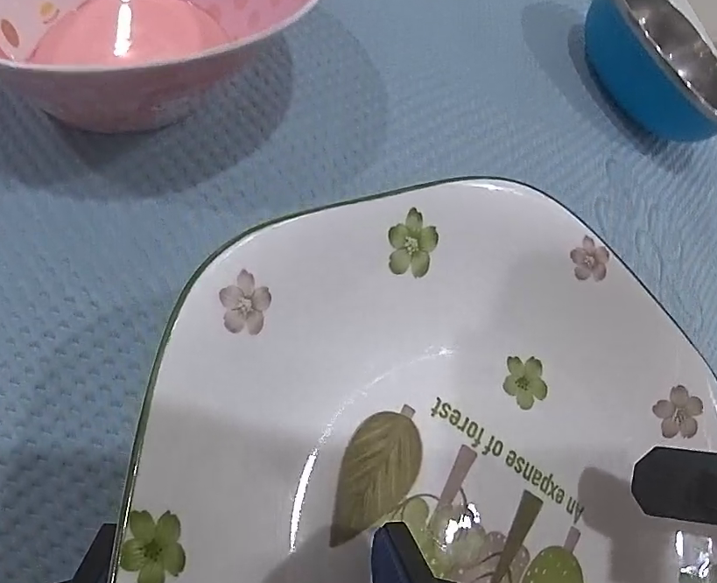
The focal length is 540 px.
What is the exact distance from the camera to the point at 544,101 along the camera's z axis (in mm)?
291

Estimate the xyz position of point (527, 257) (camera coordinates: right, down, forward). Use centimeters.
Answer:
(4.9, -1.1, 15.0)

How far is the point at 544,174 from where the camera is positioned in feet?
0.875

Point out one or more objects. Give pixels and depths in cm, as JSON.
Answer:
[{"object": "square floral plate", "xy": [433, 355], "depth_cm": 14.3}]

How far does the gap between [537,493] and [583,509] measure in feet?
0.066

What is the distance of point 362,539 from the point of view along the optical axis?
12.1 cm

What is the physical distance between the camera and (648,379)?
16.3 cm

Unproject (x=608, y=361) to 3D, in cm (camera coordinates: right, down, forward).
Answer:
(8.3, 1.9, 16.2)

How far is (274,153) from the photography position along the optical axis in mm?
210

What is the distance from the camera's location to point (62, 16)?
0.189 meters

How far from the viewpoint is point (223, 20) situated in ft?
0.686

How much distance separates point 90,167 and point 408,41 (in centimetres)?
17.2

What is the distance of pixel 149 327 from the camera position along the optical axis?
0.556 feet

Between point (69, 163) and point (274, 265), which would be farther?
point (69, 163)

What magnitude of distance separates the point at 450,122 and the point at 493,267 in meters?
0.130

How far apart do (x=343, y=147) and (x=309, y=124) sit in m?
0.017

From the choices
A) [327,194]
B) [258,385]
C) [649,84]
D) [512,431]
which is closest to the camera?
[258,385]

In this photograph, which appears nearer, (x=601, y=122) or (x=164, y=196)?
(x=164, y=196)
